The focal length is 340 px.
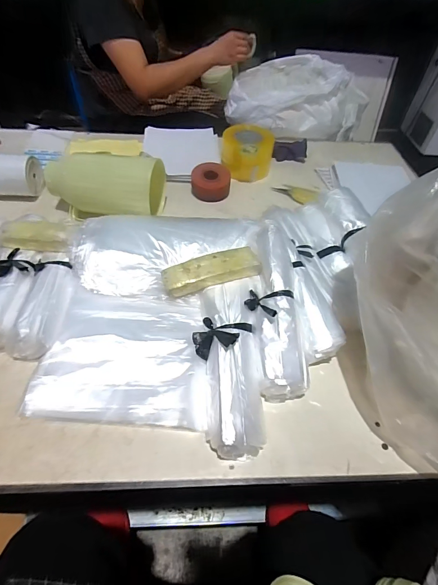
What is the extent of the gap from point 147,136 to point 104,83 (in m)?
0.366

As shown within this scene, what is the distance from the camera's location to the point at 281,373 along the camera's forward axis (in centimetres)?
50.6

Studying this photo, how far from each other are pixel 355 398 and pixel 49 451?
464 mm

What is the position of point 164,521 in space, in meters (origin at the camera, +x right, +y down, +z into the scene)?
(-0.132, 0.551, 0.828)

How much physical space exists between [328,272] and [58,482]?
556 millimetres

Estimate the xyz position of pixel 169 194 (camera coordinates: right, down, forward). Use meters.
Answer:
(-0.125, -0.248, 0.873)

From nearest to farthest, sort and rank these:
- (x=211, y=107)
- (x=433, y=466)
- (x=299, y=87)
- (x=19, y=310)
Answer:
(x=433, y=466) < (x=19, y=310) < (x=299, y=87) < (x=211, y=107)

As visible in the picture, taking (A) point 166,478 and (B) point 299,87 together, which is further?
(B) point 299,87

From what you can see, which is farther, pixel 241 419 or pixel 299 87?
pixel 299 87

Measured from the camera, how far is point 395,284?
0.478 metres

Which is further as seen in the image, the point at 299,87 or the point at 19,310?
the point at 299,87

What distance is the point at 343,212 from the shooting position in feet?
2.402

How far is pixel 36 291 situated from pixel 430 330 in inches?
25.31

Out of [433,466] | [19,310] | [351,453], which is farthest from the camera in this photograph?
[19,310]

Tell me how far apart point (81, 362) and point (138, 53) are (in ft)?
3.278

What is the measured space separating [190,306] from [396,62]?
2.323 m

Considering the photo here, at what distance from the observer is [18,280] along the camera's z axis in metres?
0.605

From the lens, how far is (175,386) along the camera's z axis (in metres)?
0.520

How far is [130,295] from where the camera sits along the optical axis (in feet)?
1.985

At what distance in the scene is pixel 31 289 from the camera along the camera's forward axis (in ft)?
1.953

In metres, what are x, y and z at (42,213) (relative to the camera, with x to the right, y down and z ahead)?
(-0.423, -0.188, 0.824)

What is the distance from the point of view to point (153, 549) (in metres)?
0.911

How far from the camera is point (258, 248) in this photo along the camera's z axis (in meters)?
0.647
